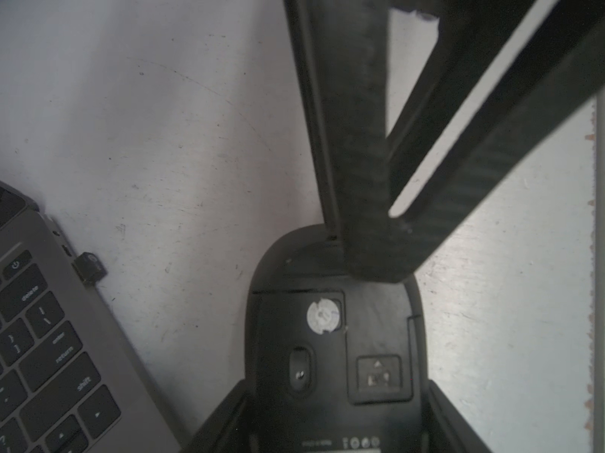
**Estimate depth: the oval black mouse located at (331, 333). [m] A rough figure will do.**
0.08 m.

**Which one is more distant from the lens: pixel (407, 112) or the tiny dark receiver located at (88, 267)?**
The tiny dark receiver located at (88, 267).

**What depth would a depth sensor at the camera report for pixel (183, 303) in m? A rough figure will do.**
0.13 m.

**how far the tiny dark receiver located at (88, 267) from pixel (407, 112)
[m] A rough figure will do.**
0.17 m.

